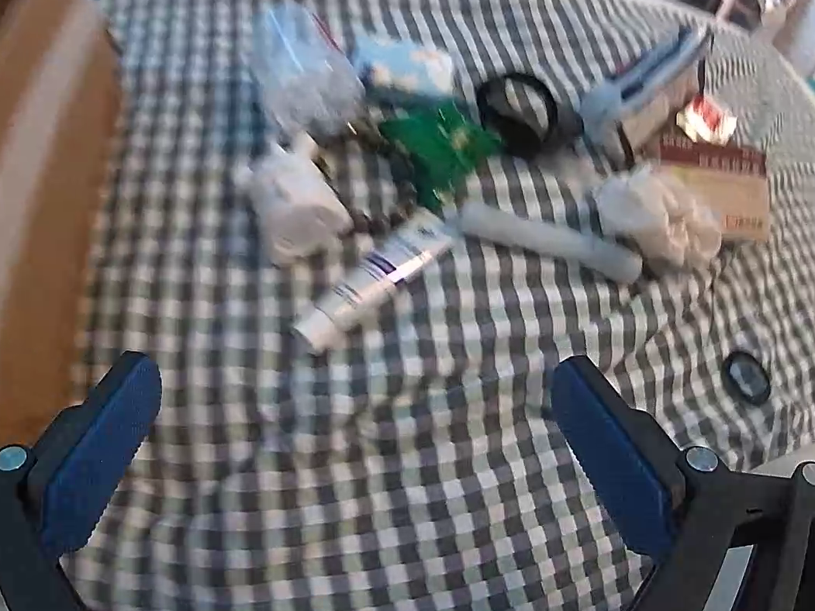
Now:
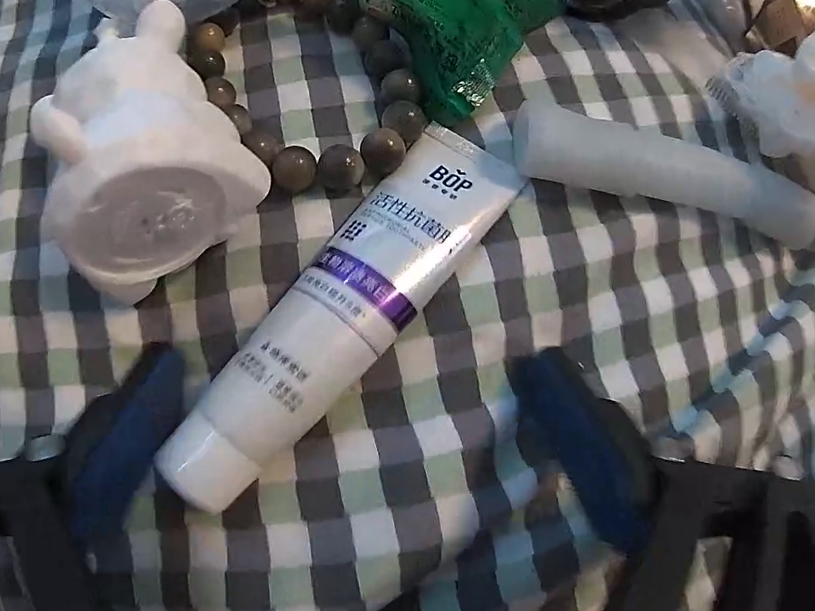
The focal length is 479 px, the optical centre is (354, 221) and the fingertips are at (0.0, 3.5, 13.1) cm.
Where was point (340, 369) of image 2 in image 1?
[374, 299]
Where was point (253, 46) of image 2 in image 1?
[340, 158]
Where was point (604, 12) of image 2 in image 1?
[524, 152]
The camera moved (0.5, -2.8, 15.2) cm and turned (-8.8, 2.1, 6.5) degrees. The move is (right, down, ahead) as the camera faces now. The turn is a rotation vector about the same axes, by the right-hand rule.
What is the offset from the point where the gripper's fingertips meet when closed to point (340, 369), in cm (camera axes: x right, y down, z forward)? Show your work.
In image 1: (374, 299)
Lens distortion: small
Without the rotation = (374, 299) rotated by (8.8, -2.1, -6.5) degrees = (361, 223)
Shift in y = 223 - 369 = -146 px
Pixels from centre = 223 - 221 = 2 px
Depth = (focal length * move down - pixels from centre * move ahead) / shift = (479 * (-2.8) - 2 * 15.2) / (-146) = (-1341.2 - 30.4) / (-146) = -1371.6 / (-146) = 9.4 cm
Right of the camera = (x - centre x) * depth / focal length = (340 - 354) * 9.4 / 479 = -0.3 cm
Down from the camera = (y - centre y) * depth / focal length = (369 - 221) * 9.4 / 479 = 2.9 cm
From the fingertips = (right, down, depth) - fingertips = (-0.3, 2.9, 9.4) - (0.0, 3.5, 13.1) = (-0.3, -0.6, -3.7) cm
Between the fingers? maybe
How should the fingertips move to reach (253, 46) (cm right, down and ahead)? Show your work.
In image 1: (340, 158)
Lens distortion: too large to triangulate
Depth: about 13.6 cm
Right of the camera: about -3.1 cm
Down from the camera: about -5.3 cm
From the fingertips = (right, down, depth) - fingertips = (-3.1, -5.3, 13.6) - (0.0, 3.5, 13.1) = (-3.1, -8.8, 0.5) cm
Between the fingers? no
